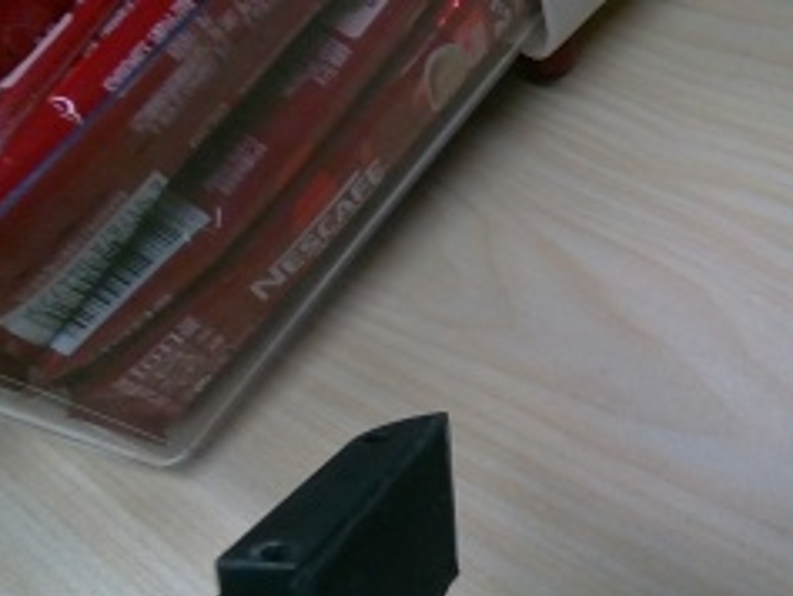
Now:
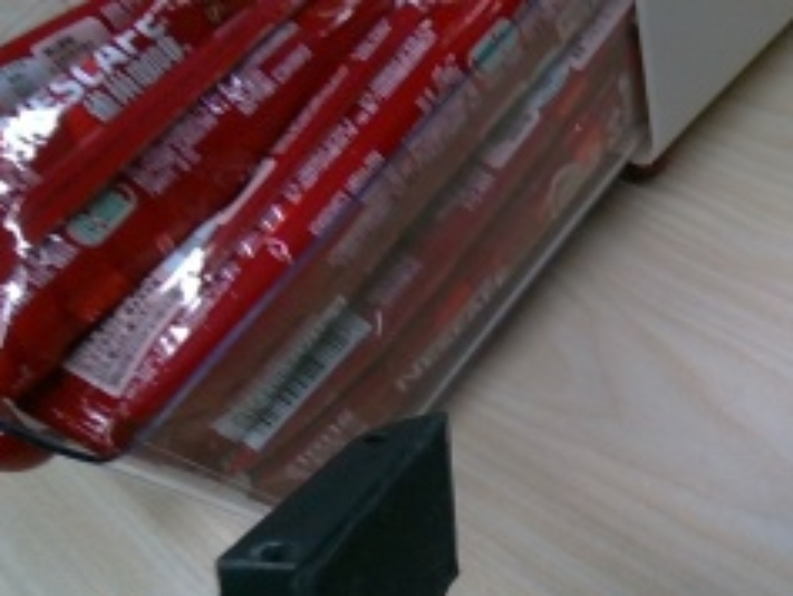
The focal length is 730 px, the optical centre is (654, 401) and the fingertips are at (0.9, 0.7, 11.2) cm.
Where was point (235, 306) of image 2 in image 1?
[8, 172]
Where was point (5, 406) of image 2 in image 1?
out of view
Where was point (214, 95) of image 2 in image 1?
out of view
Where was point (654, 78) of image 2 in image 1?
out of view
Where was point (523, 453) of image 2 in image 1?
[407, 370]
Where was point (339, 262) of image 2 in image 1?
[148, 129]
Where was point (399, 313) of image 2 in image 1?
[244, 203]
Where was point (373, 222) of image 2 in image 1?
[189, 84]
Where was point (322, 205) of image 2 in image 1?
[120, 59]
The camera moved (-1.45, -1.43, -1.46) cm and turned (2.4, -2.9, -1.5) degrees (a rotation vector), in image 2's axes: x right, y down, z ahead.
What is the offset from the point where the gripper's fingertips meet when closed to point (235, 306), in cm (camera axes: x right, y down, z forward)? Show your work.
Same point in image 1: (8, 172)
Lens distortion: small
With the camera's turn undone = (8, 172) rotated by (-2.4, 2.9, 1.5) degrees = (84, 198)
Parallax in x = 84 − 235 = -151 px
Pixels from centre = 84 − 654 = -570 px
Depth = (focal length × move right − pixels from centre × move ahead) / parallax = (730 × (-1.45) − (-570) × (-1.46)) / (-151) = (-1058.5 − 832.2) / (-151) = -1890.7 / (-151) = 12.5 cm
Right of the camera = (x − centre x) × depth / focal length = (235 − 654) × 12.5 / 730 = -7.2 cm
Down from the camera = (y − centre y) × depth / focal length = (306 − 401) × 12.5 / 730 = -1.6 cm
From the fingertips = (right, down, depth) − fingertips = (-7.2, -1.6, 12.5) − (0.9, 0.7, 11.2) = (-8.1, -2.3, 1.3) cm
If I closed now, would that point be between the fingertips? no
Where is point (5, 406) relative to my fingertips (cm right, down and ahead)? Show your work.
Same point in image 1: out of view, so can't triangulate
Depth ≈ 12.6 cm
Right of the camera = (x − centre x) × depth / focal length = (5 − 654) × 12.6 / 730 = -11.2 cm
Down from the camera = (y − centre y) × depth / focal length = (406 − 401) × 12.6 / 730 = 0.1 cm
From the fingertips = (right, down, depth) − fingertips = (-11.2, 0.1, 12.6) − (0.9, 0.7, 11.2) = (-12.1, -0.6, 1.4) cm
If I closed now, would that point be between the fingertips? no
